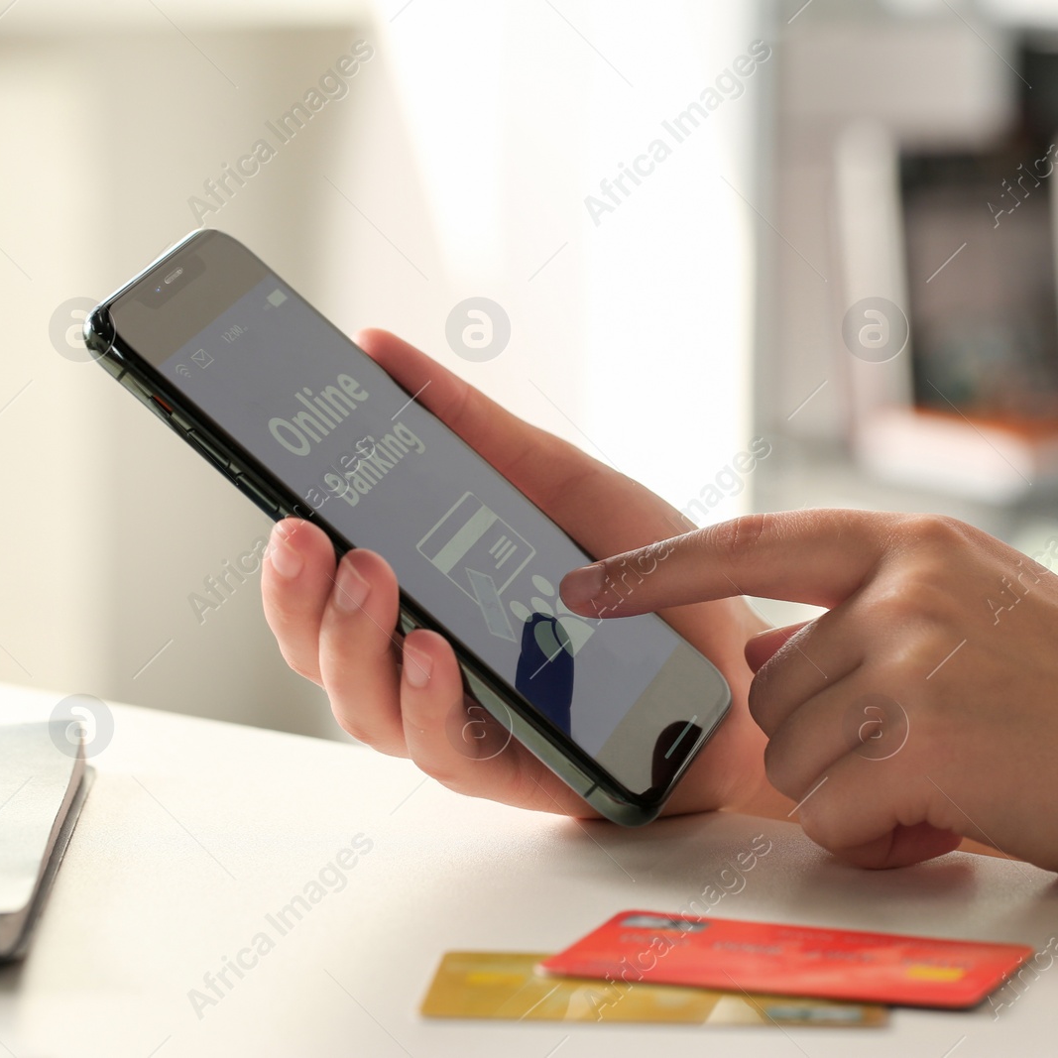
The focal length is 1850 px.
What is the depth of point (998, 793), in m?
0.39
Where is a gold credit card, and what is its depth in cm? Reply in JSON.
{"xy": [614, 999], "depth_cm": 32.4}
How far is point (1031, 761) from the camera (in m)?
0.39
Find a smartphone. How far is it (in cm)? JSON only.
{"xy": [411, 516], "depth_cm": 41.4}
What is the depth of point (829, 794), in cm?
38.6
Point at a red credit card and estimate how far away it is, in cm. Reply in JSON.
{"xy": [788, 959], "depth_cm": 33.9}
